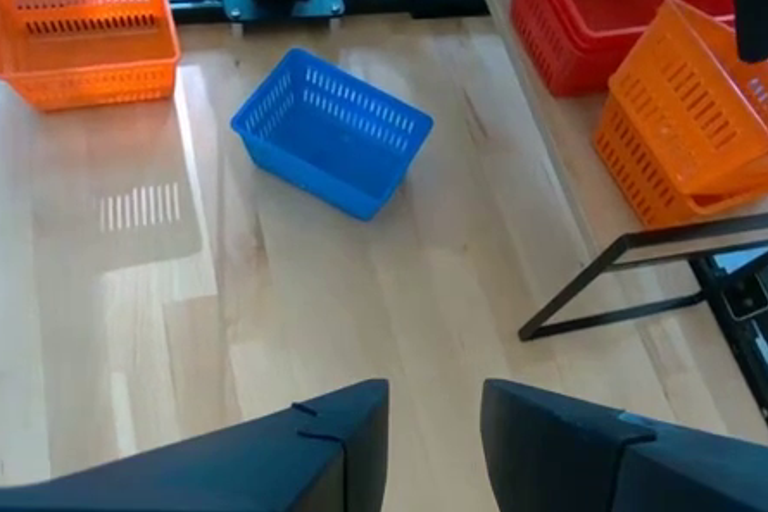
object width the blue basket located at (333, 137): 0.162 m
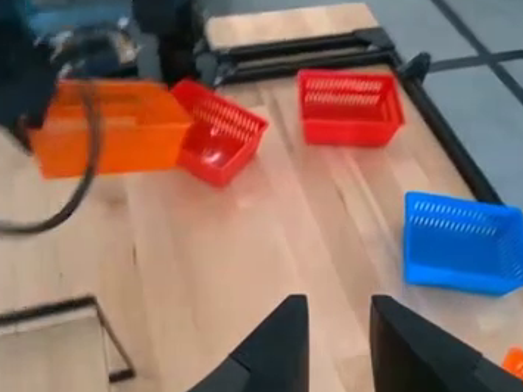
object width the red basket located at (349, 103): 0.151 m
